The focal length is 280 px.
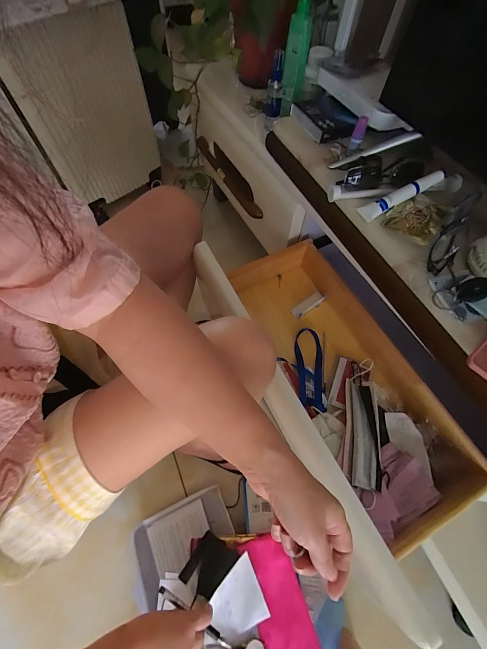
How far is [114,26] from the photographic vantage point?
61.9 centimetres

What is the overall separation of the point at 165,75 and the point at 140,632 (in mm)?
946

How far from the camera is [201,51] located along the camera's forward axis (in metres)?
0.605

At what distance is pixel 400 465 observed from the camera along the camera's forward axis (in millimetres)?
461

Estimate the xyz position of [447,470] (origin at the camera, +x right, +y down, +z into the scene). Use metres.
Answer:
(0.337, 0.241, 0.459)

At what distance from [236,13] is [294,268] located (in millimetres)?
488

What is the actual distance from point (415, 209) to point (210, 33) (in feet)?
1.770

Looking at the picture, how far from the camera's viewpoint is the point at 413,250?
378 mm

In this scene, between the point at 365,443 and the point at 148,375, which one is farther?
the point at 365,443

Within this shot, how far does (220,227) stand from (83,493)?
1018 mm

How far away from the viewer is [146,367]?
24.5 centimetres

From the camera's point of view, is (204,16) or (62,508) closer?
(62,508)

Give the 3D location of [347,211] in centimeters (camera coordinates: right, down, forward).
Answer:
(15.8, -17.0, 42.1)

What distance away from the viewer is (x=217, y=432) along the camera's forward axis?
9.99 inches

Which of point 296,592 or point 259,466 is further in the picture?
point 296,592

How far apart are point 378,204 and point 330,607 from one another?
71.4cm

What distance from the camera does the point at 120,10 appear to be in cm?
60.1

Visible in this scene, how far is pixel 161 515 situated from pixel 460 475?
57.8 cm

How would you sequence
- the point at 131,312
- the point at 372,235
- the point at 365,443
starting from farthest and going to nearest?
1. the point at 365,443
2. the point at 372,235
3. the point at 131,312

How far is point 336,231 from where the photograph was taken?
0.463m

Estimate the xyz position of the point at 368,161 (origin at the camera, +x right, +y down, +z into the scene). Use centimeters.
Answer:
(19.9, -26.0, 44.3)

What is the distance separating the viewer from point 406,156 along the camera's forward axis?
43.9 centimetres

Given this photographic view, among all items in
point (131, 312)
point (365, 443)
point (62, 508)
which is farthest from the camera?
point (365, 443)
